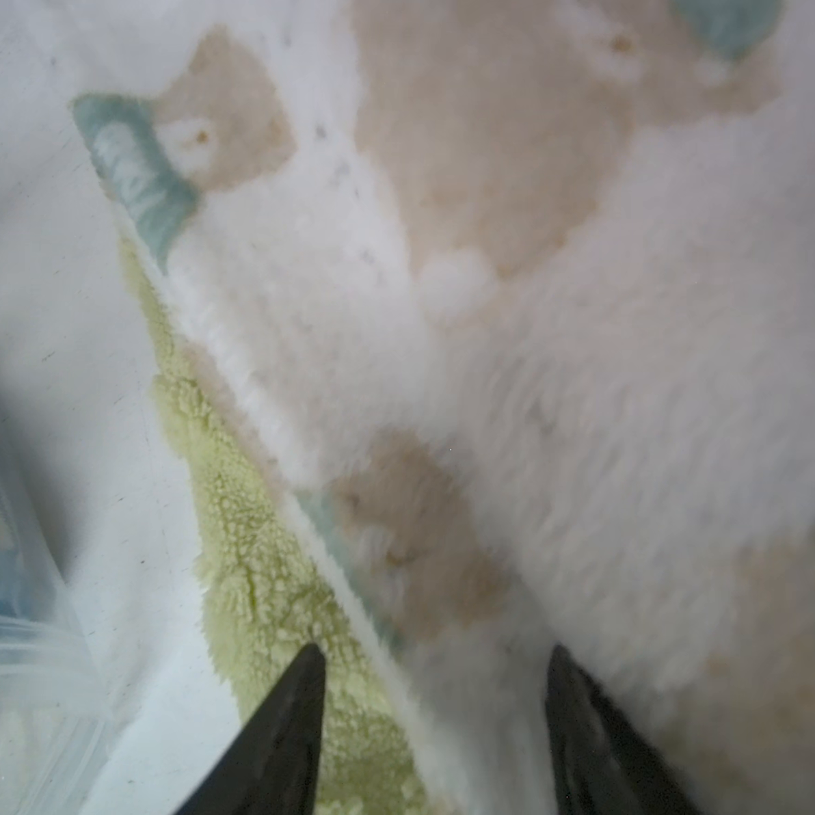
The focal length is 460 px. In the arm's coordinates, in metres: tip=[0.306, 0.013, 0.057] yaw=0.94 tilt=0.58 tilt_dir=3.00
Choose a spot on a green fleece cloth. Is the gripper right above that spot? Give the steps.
Green fleece cloth: pixel (271, 605)
Spot straight below the gripper: (477, 588)
Error right in the picture ≈ -0.055 m
Error up in the picture ≈ -0.002 m
Picture right, in the arm's axes = (cos(yaw), sin(yaw)) = (cos(0.94), sin(0.94)) = (0.590, 0.808)
Picture up, in the arm's axes = (-sin(yaw), cos(yaw)) = (-0.808, 0.590)
Move = error right × picture right + error up × picture up = -0.055 × (0.590, 0.808) + (-0.002) × (-0.808, 0.590) = (-0.031, -0.046) m
Goal = tip + move = (0.306, 0.013) + (-0.031, -0.046) = (0.275, -0.033) m
Distance to move = √((-0.031)² + (-0.046)²) = 0.055 m
Lined up (within 0.02 m)? 0.055 ≥ 0.02, so no
